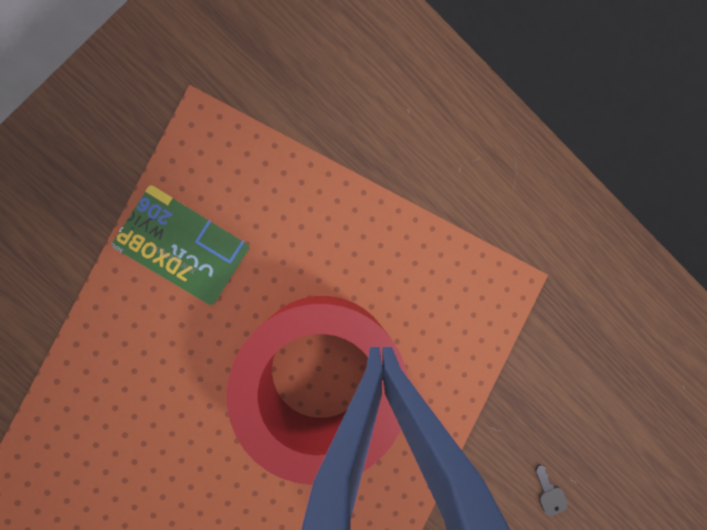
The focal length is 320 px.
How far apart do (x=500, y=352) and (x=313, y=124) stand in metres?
0.233

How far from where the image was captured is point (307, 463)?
198 millimetres

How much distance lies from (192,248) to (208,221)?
0.077ft

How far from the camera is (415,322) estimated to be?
0.820ft

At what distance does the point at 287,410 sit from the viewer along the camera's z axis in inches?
9.34

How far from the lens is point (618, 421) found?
0.868ft

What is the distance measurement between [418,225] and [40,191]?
0.923 feet

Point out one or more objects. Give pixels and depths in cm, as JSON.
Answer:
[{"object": "key", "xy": [550, 494], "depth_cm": 25.8}, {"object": "card", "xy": [180, 245], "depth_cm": 23.7}]

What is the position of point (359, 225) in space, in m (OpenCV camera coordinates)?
(0.005, -0.030, 0.246)

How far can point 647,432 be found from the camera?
26.6 centimetres

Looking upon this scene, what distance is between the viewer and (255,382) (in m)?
0.195

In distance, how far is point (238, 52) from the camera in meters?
0.241

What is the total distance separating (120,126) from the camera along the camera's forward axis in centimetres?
23.6

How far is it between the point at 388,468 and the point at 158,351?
0.198 m

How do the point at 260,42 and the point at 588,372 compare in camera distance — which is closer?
the point at 260,42

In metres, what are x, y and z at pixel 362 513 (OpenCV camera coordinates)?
(0.007, 0.195, 0.249)

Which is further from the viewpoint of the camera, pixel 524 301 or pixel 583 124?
pixel 583 124
